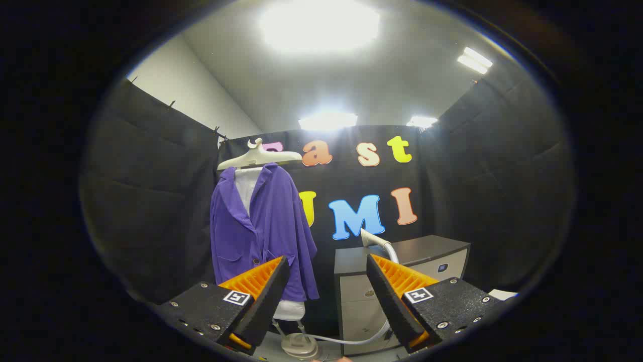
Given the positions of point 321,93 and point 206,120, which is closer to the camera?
point 206,120

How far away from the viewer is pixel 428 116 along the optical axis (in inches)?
107.30

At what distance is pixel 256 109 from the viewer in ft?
7.775

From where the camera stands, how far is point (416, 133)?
1.256 m

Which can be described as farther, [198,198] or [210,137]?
[210,137]

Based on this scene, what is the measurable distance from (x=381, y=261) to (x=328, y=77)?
2501 millimetres

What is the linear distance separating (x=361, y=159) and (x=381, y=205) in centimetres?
41.4

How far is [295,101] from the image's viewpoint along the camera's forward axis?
233.0cm

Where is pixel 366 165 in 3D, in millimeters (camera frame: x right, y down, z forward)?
(293, -184, 1174)

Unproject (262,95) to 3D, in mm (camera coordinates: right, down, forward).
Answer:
(-979, -1629, 2024)

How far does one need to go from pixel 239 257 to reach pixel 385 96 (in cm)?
299.3

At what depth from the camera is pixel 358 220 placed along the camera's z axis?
1.052 metres

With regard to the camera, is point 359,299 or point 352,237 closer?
point 359,299

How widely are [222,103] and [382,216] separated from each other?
2.432 meters

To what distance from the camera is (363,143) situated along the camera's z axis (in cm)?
123.1

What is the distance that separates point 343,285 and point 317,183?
803 mm

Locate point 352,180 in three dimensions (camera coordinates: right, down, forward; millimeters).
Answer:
(184, -58, 1139)

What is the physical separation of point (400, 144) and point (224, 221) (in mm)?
1339

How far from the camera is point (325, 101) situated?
240.0cm

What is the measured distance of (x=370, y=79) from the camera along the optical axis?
73.23 inches

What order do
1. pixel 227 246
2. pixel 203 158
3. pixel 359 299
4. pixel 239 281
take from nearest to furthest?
pixel 239 281, pixel 359 299, pixel 227 246, pixel 203 158

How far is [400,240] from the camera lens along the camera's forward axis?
101.7 centimetres

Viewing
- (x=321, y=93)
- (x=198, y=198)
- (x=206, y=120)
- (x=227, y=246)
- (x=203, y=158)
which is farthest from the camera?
(x=321, y=93)
